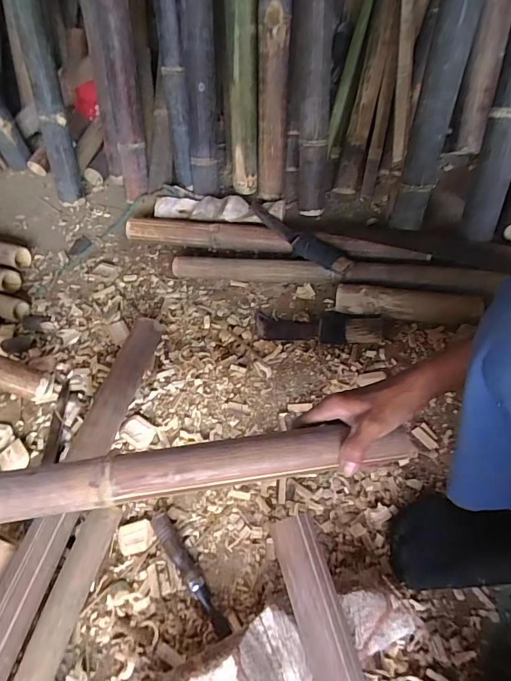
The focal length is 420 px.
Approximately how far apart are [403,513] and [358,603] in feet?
0.476

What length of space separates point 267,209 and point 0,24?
98.7cm

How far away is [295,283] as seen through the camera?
83.5 cm

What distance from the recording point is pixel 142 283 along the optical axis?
0.882m

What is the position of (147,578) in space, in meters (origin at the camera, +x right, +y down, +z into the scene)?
(-0.145, 0.319, 0.559)

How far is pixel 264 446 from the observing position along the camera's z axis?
1.547ft

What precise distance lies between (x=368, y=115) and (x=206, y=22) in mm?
395

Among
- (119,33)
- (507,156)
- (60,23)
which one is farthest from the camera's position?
(60,23)

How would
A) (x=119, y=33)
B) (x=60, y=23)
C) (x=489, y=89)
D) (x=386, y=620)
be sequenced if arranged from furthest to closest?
(x=60, y=23) > (x=489, y=89) > (x=119, y=33) > (x=386, y=620)

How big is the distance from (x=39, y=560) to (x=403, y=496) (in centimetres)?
50.1

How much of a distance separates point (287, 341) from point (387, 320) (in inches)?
7.29

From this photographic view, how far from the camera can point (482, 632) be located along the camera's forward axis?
50.1 cm

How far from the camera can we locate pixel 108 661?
522mm

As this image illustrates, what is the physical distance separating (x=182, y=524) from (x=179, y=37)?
2.995ft

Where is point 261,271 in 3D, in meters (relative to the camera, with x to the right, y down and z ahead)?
(0.011, -0.136, 0.822)

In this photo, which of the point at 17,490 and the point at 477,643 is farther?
the point at 477,643

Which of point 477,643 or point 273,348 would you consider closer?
point 477,643

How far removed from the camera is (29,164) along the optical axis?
42.67 inches

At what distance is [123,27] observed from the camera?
82.5 centimetres

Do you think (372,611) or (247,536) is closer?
(372,611)

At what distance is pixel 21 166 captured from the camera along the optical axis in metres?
1.155

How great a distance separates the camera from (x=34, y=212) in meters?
1.052

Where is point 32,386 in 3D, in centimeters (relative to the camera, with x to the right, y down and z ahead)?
(-38.2, 7.9, 70.9)
